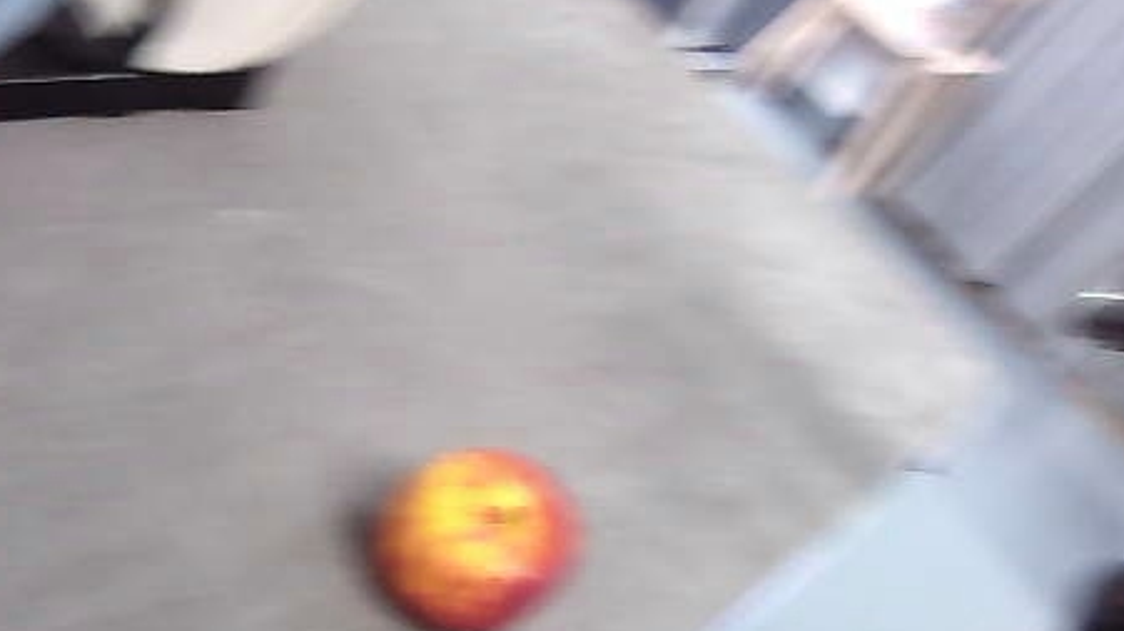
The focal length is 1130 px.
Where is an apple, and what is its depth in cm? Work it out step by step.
Location: (474, 534)
Edges: (403, 610), (544, 469)
Size in the image = √((544 - 403)² + (610 - 469)²) = 199 px
Real size ≈ 7.9 cm
Depth = focal length × real size / size in the image = 1130 × 7.9 / 199 = 44.9 cm
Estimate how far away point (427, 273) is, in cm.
60.3
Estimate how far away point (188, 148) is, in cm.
56.5
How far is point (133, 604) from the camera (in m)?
0.390
